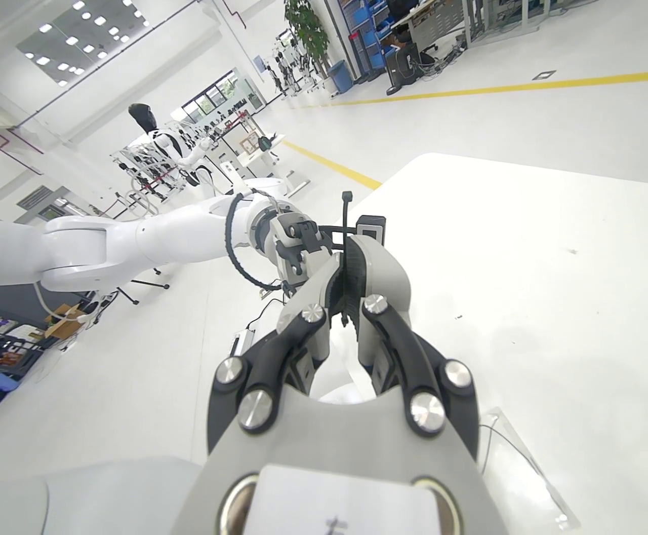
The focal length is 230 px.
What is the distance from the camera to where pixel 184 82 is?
5166mm

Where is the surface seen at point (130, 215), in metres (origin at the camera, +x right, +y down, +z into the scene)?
(-4.408, -0.723, 4.675)

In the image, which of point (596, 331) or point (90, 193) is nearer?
point (596, 331)

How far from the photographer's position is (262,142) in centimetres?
242.5

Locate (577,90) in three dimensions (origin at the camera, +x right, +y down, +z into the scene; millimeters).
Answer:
(1683, -1148, 1620)

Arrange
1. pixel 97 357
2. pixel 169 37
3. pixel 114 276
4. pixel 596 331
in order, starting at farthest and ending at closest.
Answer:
pixel 169 37, pixel 97 357, pixel 114 276, pixel 596 331

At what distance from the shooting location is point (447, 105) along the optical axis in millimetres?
2417

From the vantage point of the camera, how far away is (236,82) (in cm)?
538.1

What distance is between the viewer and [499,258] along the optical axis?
41.4 centimetres

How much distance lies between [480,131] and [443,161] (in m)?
1.61

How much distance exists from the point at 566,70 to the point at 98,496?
310.1 cm

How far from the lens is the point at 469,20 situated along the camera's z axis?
3.00 meters

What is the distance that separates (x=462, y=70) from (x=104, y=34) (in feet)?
22.41

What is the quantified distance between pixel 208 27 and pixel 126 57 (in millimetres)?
1784

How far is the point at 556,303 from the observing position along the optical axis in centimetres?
33.1

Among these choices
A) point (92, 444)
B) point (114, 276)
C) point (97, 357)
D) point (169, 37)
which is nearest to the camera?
point (114, 276)

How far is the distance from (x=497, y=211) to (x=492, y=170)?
0.492 feet

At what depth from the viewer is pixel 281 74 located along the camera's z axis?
545.0 centimetres

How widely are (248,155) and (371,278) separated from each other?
308.7cm

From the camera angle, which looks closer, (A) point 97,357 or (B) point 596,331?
(B) point 596,331

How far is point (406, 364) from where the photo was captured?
69 mm

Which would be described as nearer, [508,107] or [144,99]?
[508,107]

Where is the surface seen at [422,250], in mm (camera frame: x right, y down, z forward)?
(178, 0, 508)
